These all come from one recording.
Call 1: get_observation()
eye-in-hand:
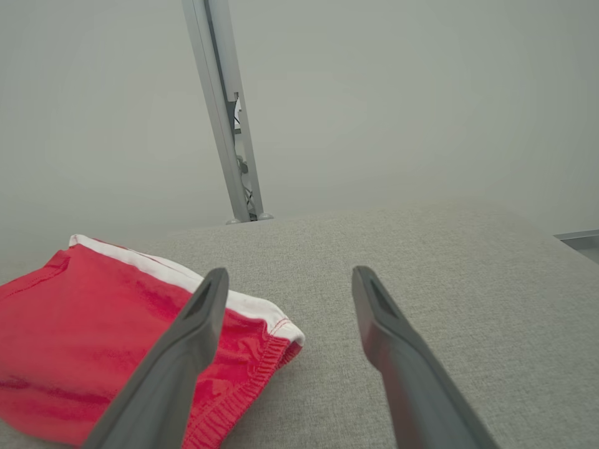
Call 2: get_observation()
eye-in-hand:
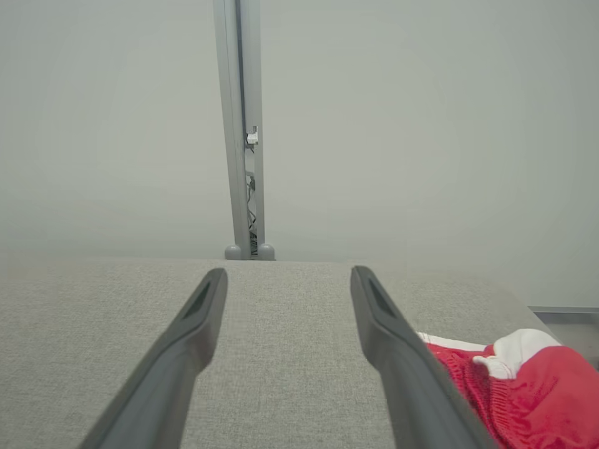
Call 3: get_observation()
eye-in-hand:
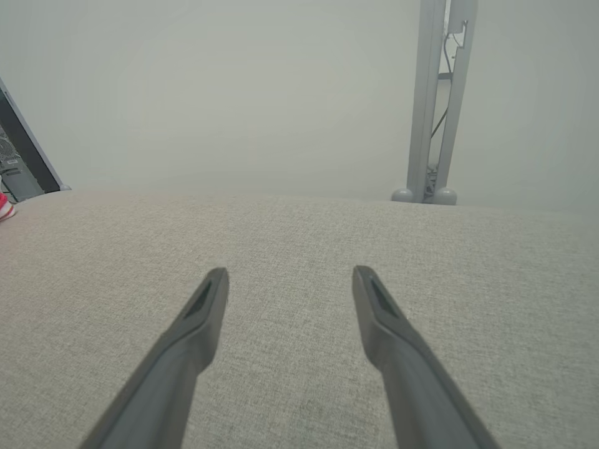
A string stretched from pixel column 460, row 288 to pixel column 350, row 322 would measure 0.081 m.
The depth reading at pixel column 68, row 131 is 0.775 m.
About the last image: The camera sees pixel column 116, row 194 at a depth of 0.460 m.
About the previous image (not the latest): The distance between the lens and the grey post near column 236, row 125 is 0.613 m.
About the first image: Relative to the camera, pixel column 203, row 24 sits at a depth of 0.558 m.
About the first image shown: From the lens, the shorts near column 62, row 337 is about 0.210 m away.
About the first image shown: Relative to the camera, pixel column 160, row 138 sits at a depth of 0.624 m.
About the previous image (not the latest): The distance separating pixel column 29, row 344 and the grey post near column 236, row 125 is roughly 0.484 m.
